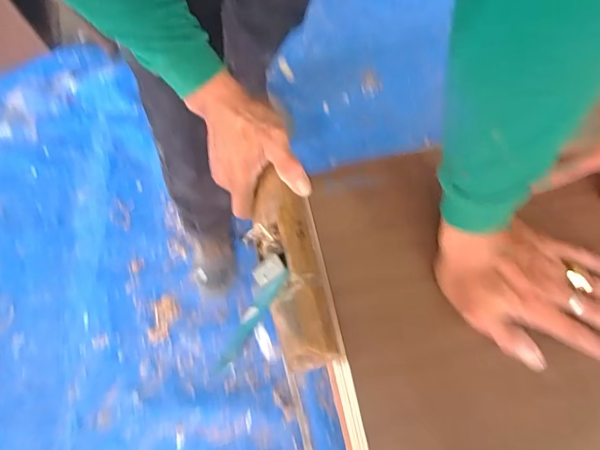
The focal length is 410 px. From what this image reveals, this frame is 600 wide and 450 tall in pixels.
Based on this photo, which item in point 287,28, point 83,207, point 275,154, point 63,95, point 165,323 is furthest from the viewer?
point 63,95

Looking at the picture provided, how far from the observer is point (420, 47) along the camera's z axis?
1.406m

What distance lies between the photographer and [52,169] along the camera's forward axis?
126.8 centimetres

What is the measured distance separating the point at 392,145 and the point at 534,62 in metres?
1.010

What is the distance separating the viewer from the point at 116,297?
1.071 metres

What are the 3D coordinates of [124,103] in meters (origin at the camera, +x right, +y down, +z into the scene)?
(-0.550, -0.381, 1.290)

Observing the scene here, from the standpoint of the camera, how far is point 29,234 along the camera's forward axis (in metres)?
1.175

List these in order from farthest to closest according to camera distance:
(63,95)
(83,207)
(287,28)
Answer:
(63,95) → (83,207) → (287,28)

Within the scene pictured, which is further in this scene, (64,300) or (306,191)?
(64,300)

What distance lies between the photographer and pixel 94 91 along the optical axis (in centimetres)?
133.1

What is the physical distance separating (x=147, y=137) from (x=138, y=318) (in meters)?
0.540

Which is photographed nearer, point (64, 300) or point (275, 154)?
point (275, 154)

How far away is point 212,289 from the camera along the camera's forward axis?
100.2cm

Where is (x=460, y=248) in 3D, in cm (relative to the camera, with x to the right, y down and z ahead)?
(15.0, 2.1, 38.2)

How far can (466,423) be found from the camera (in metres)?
0.369

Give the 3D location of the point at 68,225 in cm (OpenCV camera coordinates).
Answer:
(-66.0, 0.1, 118.1)

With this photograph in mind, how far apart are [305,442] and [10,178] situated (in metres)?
1.140

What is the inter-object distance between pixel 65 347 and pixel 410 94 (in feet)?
3.992

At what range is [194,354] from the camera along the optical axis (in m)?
1.022

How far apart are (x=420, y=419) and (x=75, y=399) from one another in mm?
931

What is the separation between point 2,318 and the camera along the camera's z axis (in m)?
1.091

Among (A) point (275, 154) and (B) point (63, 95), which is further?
(B) point (63, 95)

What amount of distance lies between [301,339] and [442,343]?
139 mm
